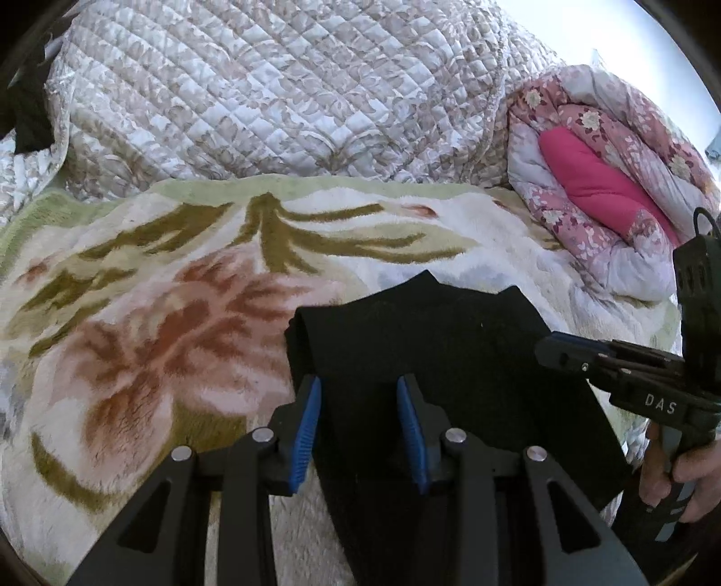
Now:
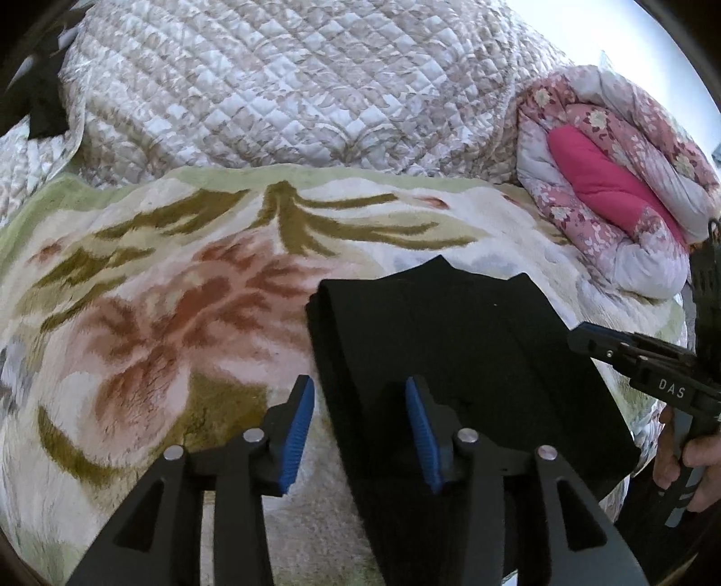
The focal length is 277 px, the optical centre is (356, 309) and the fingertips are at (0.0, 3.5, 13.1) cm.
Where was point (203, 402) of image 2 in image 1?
[185, 432]
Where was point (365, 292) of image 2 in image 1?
[342, 319]
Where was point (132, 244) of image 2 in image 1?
[115, 264]
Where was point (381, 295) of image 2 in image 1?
[359, 320]
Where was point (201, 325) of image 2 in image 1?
[182, 353]
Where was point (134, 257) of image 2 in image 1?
[117, 278]
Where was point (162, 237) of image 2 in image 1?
[145, 256]
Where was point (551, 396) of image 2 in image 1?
[540, 417]
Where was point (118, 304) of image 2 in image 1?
[102, 328]
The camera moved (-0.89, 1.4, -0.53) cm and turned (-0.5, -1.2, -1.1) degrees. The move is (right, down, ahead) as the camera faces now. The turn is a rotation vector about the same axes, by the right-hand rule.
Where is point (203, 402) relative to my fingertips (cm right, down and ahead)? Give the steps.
Same point in image 1: (185, 432)
Lens distortion: too large to triangulate
Depth by eye ≈ 12.8 cm
Right of the camera ≈ -8.3 cm
Down from the camera ≈ 5.0 cm
Offset = (right, down, depth) − fingertips = (-8.3, 5.0, 12.8) − (0.0, 3.5, 13.1) = (-8.3, 1.5, -0.3) cm
Between the fingers? no
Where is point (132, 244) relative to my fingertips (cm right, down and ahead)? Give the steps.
Same point in image 1: (115, 264)
Lens distortion: too large to triangulate
Depth by eye ≈ 19.0 cm
Right of the camera ≈ -20.8 cm
Down from the camera ≈ -6.1 cm
Offset = (right, down, depth) − fingertips = (-20.8, -6.1, 19.0) − (0.0, 3.5, 13.1) = (-20.8, -9.6, 5.9) cm
Between the fingers? no
